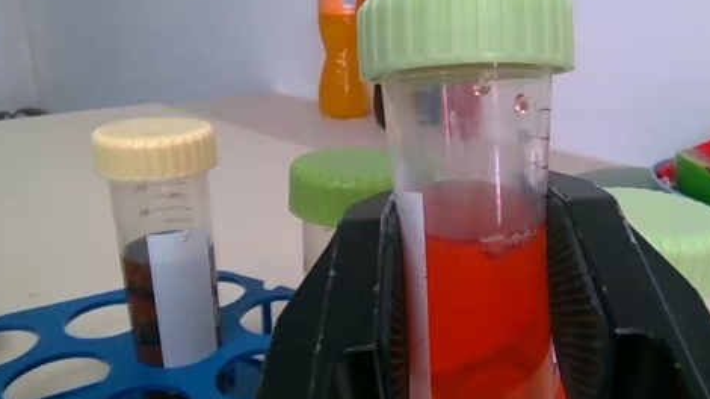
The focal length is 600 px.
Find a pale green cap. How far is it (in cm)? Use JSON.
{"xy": [490, 20], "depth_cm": 7.6}
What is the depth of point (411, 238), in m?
0.089
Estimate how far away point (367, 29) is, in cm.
8.5
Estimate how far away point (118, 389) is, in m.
0.171
